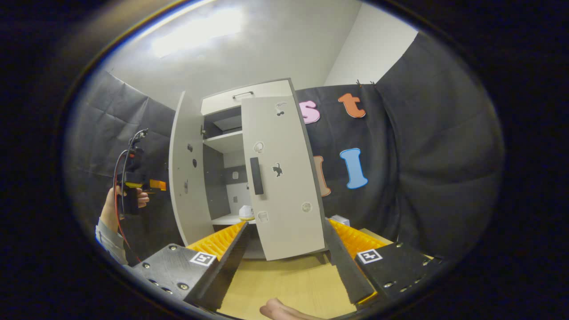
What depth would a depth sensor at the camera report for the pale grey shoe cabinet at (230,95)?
approx. 25.5 inches

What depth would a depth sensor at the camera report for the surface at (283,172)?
approx. 20.1 inches

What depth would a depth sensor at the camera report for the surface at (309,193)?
approx. 20.3 inches

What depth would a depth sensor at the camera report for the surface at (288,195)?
approx. 19.7 inches

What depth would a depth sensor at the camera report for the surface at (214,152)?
approx. 29.8 inches

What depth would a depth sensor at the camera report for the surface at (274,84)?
approx. 26.1 inches

